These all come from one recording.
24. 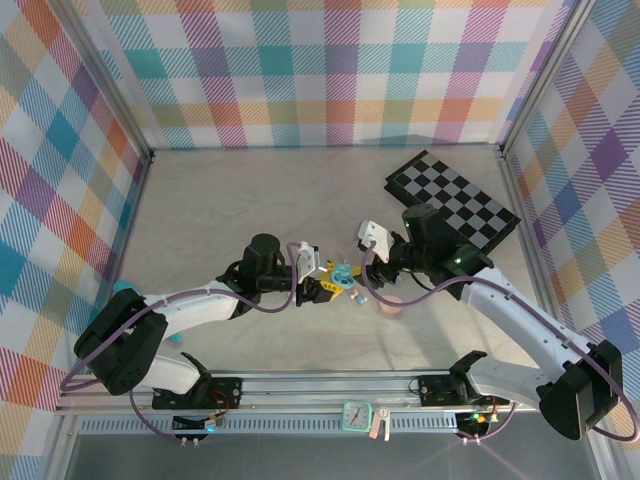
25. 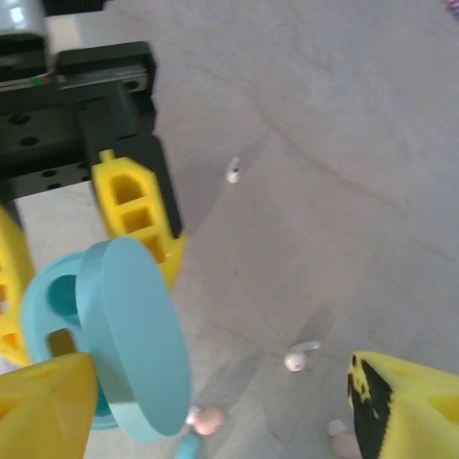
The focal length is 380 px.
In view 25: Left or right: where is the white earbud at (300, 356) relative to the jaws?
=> Right
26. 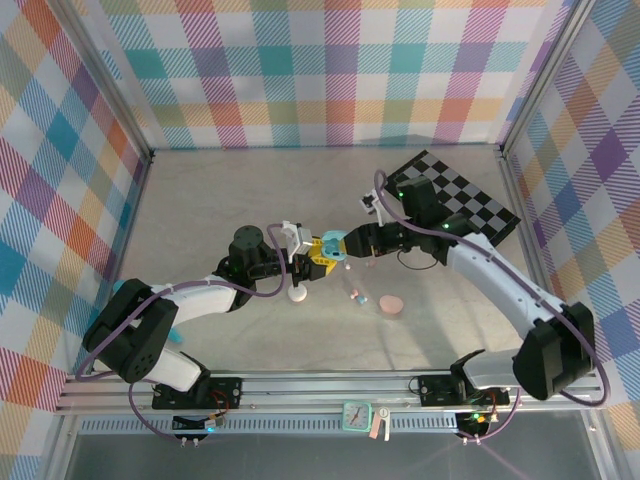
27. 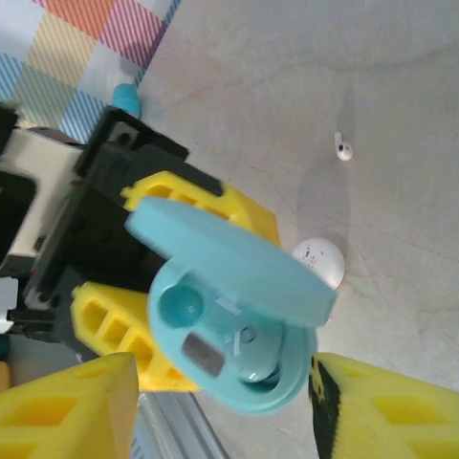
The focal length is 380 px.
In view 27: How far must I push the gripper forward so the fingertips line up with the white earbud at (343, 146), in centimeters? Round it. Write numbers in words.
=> Twenty-five centimetres
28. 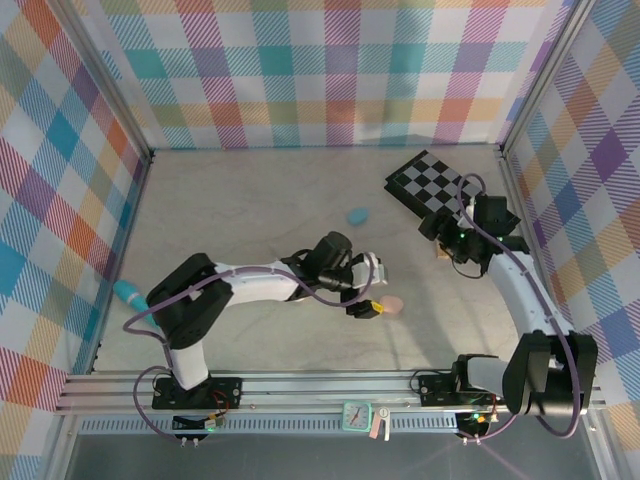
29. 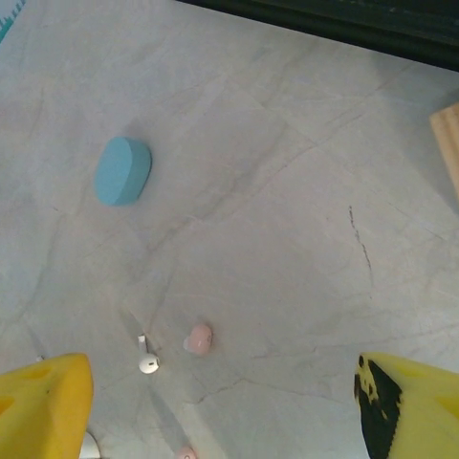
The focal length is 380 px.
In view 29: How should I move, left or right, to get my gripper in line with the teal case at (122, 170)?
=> Left
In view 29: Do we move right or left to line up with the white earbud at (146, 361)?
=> Left
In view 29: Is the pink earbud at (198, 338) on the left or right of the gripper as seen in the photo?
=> Left
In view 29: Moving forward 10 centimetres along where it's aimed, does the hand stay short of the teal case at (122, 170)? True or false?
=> True
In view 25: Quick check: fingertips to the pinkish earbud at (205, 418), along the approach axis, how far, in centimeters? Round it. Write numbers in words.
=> Eleven centimetres
